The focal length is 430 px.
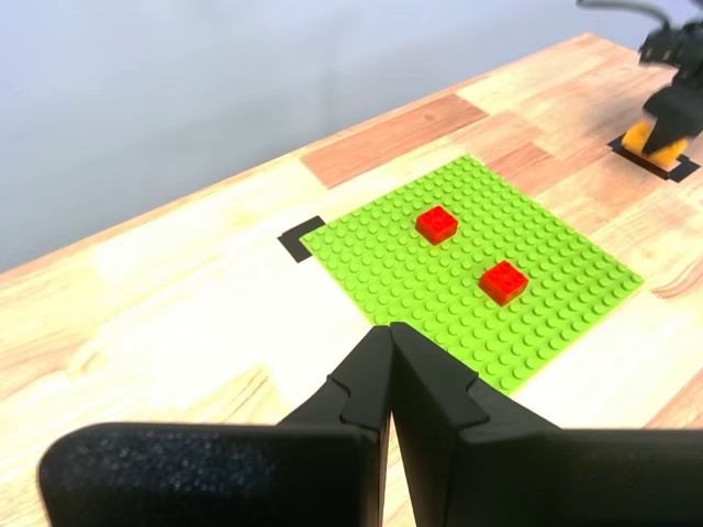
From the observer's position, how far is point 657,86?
2.229 feet

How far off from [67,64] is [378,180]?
66.0 centimetres

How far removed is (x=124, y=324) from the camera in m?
0.406

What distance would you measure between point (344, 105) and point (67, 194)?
73.4cm

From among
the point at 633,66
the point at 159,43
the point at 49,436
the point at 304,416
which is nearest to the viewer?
the point at 304,416

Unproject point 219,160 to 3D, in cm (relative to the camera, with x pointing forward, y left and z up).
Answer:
(110.6, 33.1, 26.1)

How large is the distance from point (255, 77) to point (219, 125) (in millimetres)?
144

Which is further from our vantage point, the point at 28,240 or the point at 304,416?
the point at 28,240

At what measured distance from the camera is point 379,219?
492mm

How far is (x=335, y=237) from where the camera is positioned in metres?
0.474

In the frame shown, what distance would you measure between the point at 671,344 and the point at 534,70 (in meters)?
0.512

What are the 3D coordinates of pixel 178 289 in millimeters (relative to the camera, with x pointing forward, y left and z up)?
(432, 170, -27)

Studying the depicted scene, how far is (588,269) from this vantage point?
439 millimetres

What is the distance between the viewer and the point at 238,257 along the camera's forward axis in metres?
0.458

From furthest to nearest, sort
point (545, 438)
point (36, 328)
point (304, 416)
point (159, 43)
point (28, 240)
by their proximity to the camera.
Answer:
1. point (28, 240)
2. point (159, 43)
3. point (36, 328)
4. point (304, 416)
5. point (545, 438)

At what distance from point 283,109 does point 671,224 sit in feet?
2.966

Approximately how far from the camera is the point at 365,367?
7.8 centimetres

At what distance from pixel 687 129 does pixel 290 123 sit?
2.945 feet

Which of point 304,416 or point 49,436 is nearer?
point 304,416

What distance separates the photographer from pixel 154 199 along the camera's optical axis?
3.493 feet

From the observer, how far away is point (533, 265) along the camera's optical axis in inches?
17.59

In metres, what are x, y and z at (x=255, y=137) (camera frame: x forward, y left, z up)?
(1.128, 0.243, 0.327)
